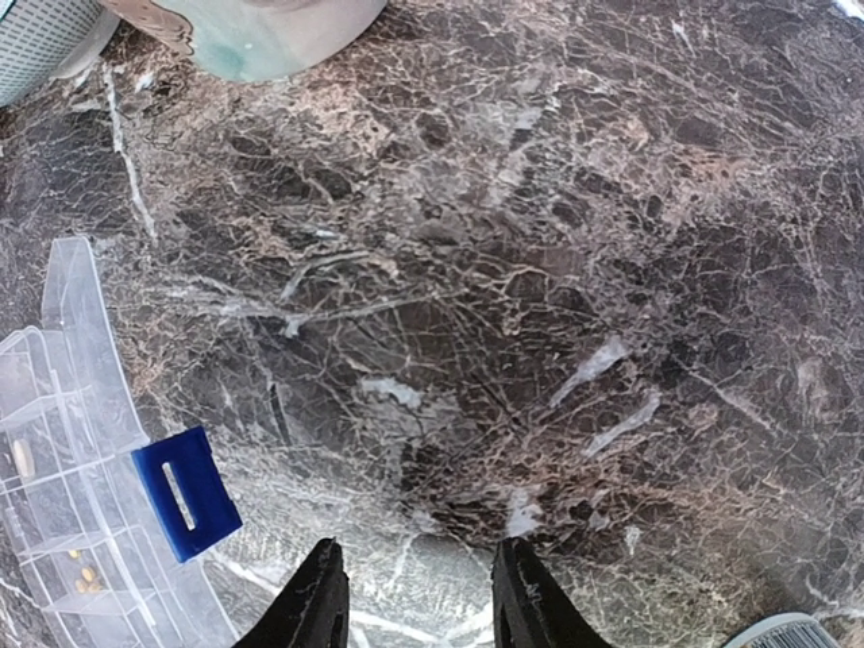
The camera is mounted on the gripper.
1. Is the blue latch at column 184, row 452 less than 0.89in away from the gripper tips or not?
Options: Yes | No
No
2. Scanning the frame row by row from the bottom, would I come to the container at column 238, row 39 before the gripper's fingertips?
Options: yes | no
no
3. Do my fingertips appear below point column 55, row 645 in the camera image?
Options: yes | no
no
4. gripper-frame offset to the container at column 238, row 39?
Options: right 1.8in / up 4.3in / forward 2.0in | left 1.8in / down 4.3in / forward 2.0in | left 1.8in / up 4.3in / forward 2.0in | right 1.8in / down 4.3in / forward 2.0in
left 1.8in / up 4.3in / forward 2.0in
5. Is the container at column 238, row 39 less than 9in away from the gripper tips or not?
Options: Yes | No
Yes
